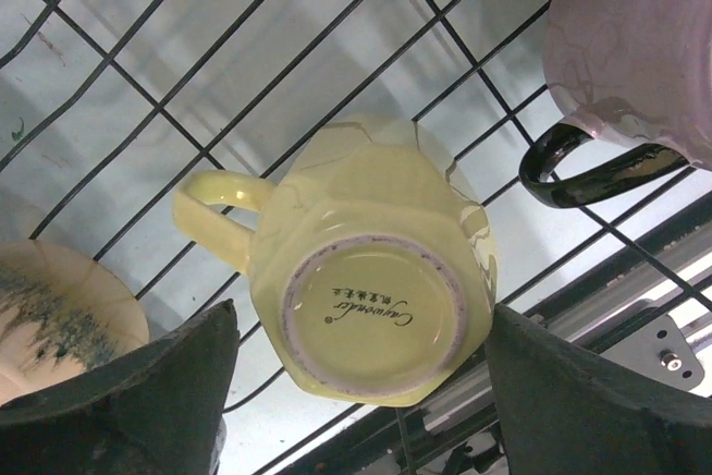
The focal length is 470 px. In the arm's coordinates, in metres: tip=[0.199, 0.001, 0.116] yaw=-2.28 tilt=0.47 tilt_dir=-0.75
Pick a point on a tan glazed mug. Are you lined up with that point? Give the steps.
Tan glazed mug: at (10, 316)
Spot straight below the gripper: (360, 314)
Gap right in the image: about -0.123 m
Gap up in the image: about -0.008 m
Image right, in the arm's axes = (cos(yaw), sin(yaw)) = (cos(-2.28), sin(-2.28)) = (-0.651, -0.759)
Image up, in the arm's axes = (-sin(yaw), cos(yaw)) = (0.759, -0.651)
Move = gap right * image right + gap up * image up = -0.123 * (-0.651, -0.759) + (-0.008) * (0.759, -0.651) = (0.074, 0.099) m
Target = tip + move = (0.199, 0.001) + (0.074, 0.099) = (0.273, 0.100) m
Length of the move = sqrt(0.074^2 + 0.099^2) = 0.124 m
Lined up (within 0.02 m)? 0.124 >= 0.02, so no
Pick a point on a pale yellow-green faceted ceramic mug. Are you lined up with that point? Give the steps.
Pale yellow-green faceted ceramic mug: at (373, 273)
Spot straight below the gripper: (360, 314)
Gap right in the image: about 0.003 m
Gap up in the image: about 0.027 m
Image right, in the arm's axes = (cos(yaw), sin(yaw)) = (cos(-2.28), sin(-2.28)) = (-0.651, -0.759)
Image up, in the arm's axes = (-sin(yaw), cos(yaw)) = (0.759, -0.651)
Move = gap right * image right + gap up * image up = 0.003 * (-0.651, -0.759) + 0.027 * (0.759, -0.651) = (0.019, -0.020) m
Target = tip + move = (0.199, 0.001) + (0.019, -0.020) = (0.218, -0.019) m
Length of the move = sqrt(0.019^2 + (-0.020)^2) = 0.028 m
Lined up (within 0.02 m)? 0.028 >= 0.02, so no
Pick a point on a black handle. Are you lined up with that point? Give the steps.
Black handle: at (631, 177)
Spot straight below the gripper: (360, 314)
Gap right in the image: about 0.087 m
Gap up in the image: about 0.040 m
Image right, in the arm's axes = (cos(yaw), sin(yaw)) = (cos(-2.28), sin(-2.28)) = (-0.651, -0.759)
Image up, in the arm's axes = (-sin(yaw), cos(yaw)) = (0.759, -0.651)
Move = gap right * image right + gap up * image up = 0.087 * (-0.651, -0.759) + 0.040 * (0.759, -0.651) = (-0.026, -0.092) m
Target = tip + move = (0.199, 0.001) + (-0.026, -0.092) = (0.173, -0.091) m
Length of the move = sqrt((-0.026)^2 + (-0.092)^2) = 0.096 m
Lined up (within 0.02 m)? 0.096 >= 0.02, so no
